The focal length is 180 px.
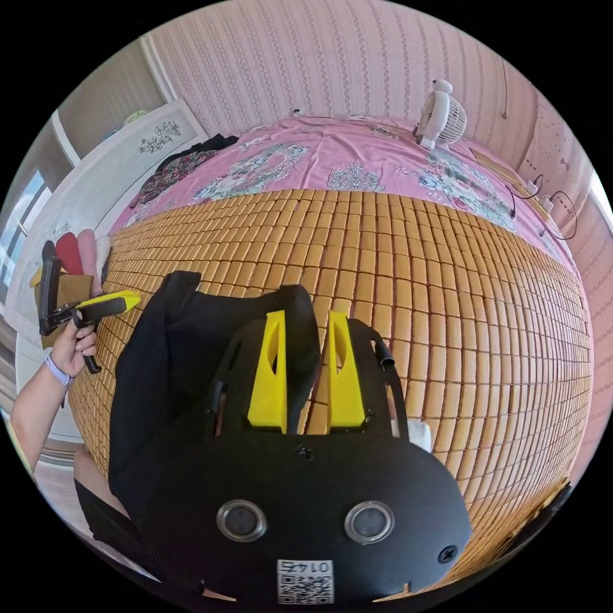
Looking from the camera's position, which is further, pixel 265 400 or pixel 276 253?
pixel 276 253

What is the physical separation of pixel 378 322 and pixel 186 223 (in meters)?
0.46

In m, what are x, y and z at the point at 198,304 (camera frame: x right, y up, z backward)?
(-0.155, 0.012, -0.226)

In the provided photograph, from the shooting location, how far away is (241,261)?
0.820 ft

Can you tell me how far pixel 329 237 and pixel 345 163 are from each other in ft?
0.91

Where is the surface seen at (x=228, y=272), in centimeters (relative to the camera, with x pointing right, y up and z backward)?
(-11.6, 5.8, -24.5)

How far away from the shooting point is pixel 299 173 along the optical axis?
0.34 metres

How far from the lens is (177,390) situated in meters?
0.18

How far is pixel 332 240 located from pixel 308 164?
290 mm

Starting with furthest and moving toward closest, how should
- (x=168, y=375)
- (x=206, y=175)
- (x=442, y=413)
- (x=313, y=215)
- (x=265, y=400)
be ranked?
1. (x=206, y=175)
2. (x=313, y=215)
3. (x=168, y=375)
4. (x=442, y=413)
5. (x=265, y=400)

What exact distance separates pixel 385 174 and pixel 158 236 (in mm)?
581

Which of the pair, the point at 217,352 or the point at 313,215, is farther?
the point at 313,215

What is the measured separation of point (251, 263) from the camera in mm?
243

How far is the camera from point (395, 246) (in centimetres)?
21.7

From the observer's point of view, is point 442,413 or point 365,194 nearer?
point 442,413

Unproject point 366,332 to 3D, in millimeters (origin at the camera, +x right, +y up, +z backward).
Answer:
(32, -11, -94)

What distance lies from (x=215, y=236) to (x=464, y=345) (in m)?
0.41

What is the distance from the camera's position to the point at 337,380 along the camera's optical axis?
71 millimetres

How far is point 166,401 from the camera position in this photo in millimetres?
171

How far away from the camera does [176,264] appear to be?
285mm

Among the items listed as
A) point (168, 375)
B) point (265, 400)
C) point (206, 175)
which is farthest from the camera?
point (206, 175)

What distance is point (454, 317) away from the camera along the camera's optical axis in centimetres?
16.9

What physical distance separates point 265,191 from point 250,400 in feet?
1.29
